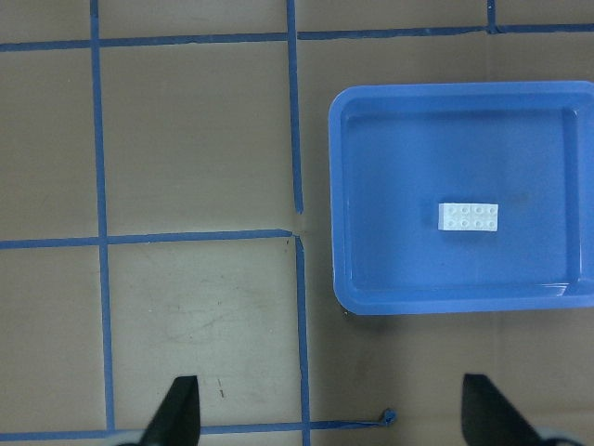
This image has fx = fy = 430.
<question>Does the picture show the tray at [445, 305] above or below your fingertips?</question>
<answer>above</answer>
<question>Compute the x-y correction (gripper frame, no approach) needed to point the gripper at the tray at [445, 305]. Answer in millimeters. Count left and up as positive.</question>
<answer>[-156, -75]</answer>
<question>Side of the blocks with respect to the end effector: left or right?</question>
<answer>right</answer>
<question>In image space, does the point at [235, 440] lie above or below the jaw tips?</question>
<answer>below</answer>
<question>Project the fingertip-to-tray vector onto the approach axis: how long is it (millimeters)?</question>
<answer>337</answer>
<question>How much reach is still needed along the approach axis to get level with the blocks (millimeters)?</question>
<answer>359</answer>
